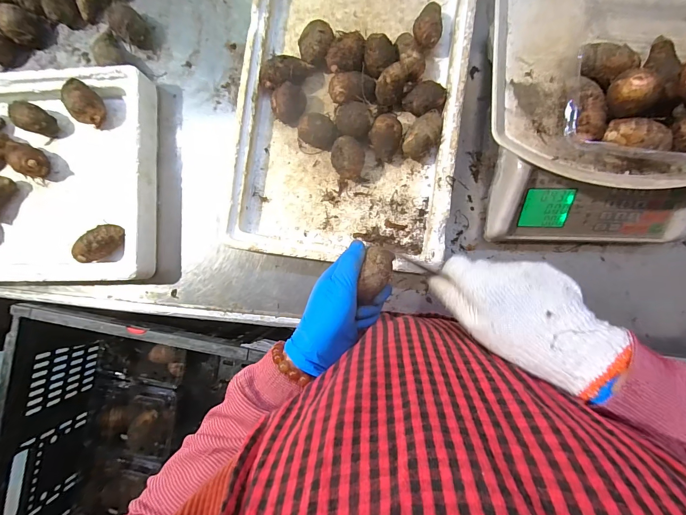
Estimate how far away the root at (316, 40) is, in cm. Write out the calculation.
Edge pixels: (323, 20), (306, 62)
True span ≈ 6.2 cm
Span in pixels = √((323 − 306)² + (62 − 20)²) = 45 px
Focal length ≈ 330 px
Depth = focal length × true span ÷ span in pixels = 330 × 6.2 ÷ 45 = 45.5 cm
